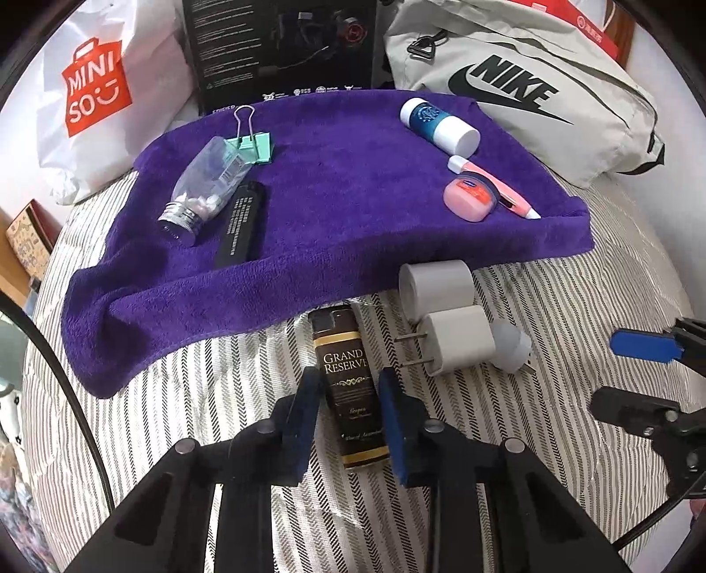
Prompt: Which sits in front relative to the camera, the spot at (308,316) or the spot at (288,217)?
Response: the spot at (308,316)

Prompt: Order the striped bedding at pixel (574,309) and the spot at (440,279) by distance to the camera: which is closest?
Response: the spot at (440,279)

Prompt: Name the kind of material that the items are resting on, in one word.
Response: Fabric

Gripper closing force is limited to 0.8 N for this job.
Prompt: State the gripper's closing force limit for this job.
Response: 0.8 N

Prompt: depth of the purple towel at pixel (353,185)
No need to be exact.
Response: ~18 centimeters

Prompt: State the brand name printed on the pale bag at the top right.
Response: Nike

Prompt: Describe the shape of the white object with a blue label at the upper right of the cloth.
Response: A cylinder

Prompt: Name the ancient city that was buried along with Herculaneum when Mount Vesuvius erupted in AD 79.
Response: Pompeii was buried along with Herculaneum by the eruption.

